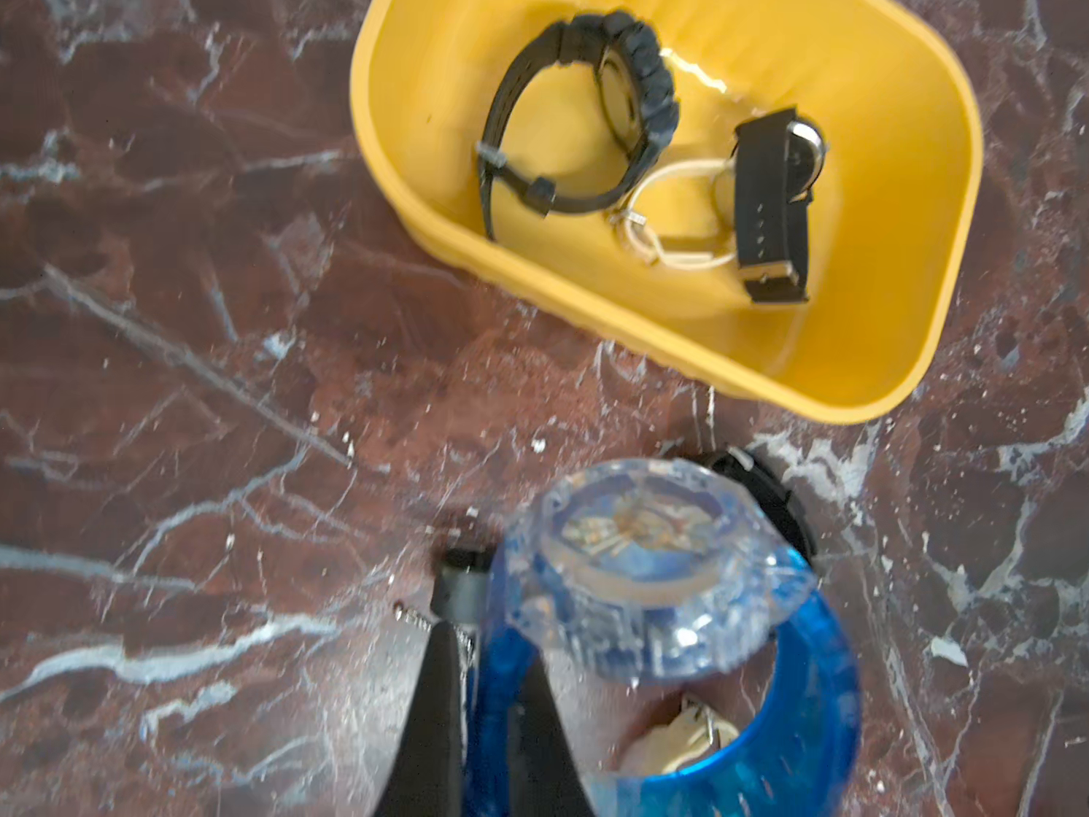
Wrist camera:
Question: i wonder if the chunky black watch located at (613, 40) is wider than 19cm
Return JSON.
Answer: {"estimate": false}

